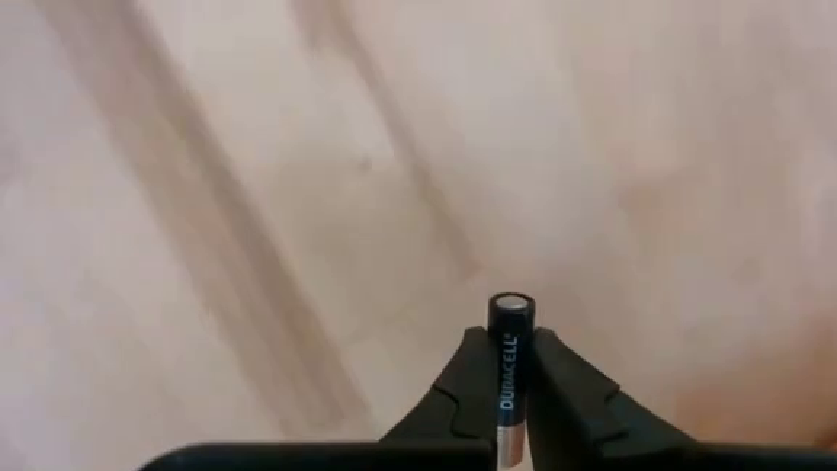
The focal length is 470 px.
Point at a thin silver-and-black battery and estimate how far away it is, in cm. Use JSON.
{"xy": [512, 307], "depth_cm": 9.4}
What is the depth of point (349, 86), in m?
0.124
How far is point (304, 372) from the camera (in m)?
0.132
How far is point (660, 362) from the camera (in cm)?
14.0
